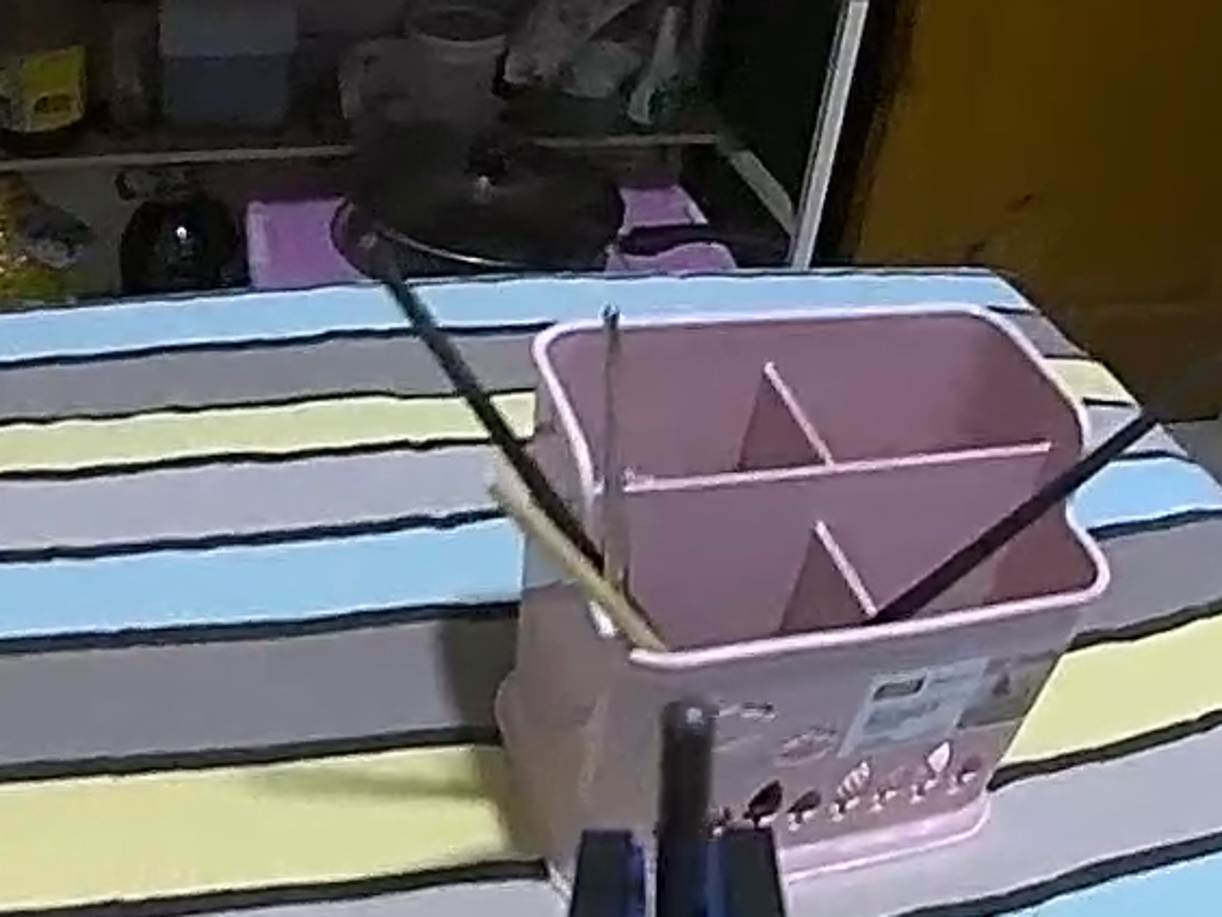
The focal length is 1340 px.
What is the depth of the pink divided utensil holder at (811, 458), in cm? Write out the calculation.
Physical span ≈ 16.4 cm
Opposite edges: (802, 313), (802, 866)
Apparent span = 866 - 313 = 553 px
Distance from the camera = focal length × physical span / apparent span = 1340 × 16.4 / 553 = 39.7 cm
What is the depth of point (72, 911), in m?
0.335
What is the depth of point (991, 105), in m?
1.518
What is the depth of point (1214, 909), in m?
0.393
